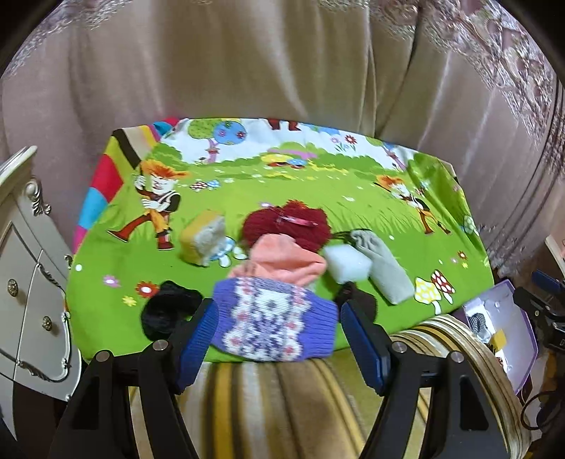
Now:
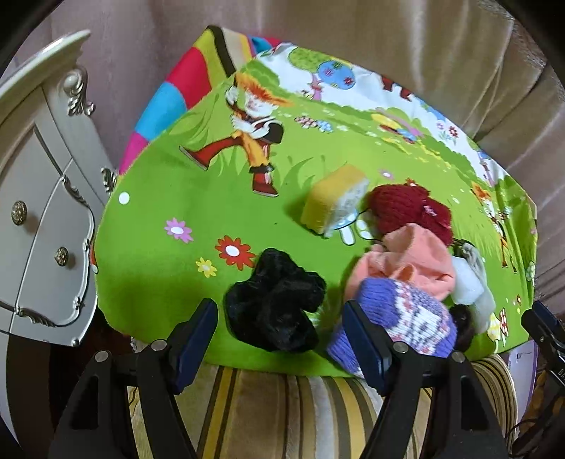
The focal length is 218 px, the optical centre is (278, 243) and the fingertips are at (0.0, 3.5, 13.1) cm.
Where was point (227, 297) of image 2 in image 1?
[141, 315]
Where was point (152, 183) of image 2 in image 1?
[93, 255]
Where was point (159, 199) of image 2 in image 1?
[98, 265]
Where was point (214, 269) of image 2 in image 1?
[135, 301]
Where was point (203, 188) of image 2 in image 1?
[126, 254]
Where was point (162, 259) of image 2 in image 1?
[103, 300]
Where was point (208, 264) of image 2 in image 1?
[130, 299]
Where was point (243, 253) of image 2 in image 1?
[153, 290]
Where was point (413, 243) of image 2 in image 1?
[257, 247]
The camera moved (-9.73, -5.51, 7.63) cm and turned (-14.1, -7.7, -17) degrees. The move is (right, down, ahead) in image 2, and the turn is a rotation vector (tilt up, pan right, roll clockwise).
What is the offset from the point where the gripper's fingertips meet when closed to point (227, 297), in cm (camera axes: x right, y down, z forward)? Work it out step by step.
In image 1: (141, 315)
Lens distortion: too large to triangulate
Estimated depth ≈ 15.3 cm
Right of the camera ≈ -3.7 cm
Down from the camera ≈ 3.9 cm
From the fingertips = (right, down, depth) - fingertips = (-3.7, 3.9, 15.3) - (0.0, 3.5, 13.1) = (-3.7, 0.4, 2.2) cm
If I closed now, would that point be between the fingertips? no
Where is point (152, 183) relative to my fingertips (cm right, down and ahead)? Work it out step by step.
In image 1: (93, 255)
Lens distortion: too large to triangulate
Estimated depth ≈ 15.4 cm
Right of the camera ≈ -10.4 cm
Down from the camera ≈ -5.0 cm
From the fingertips = (right, down, depth) - fingertips = (-10.4, -5.0, 15.4) - (0.0, 3.5, 13.1) = (-10.4, -8.5, 2.3) cm
If I closed now, would that point be between the fingertips? no
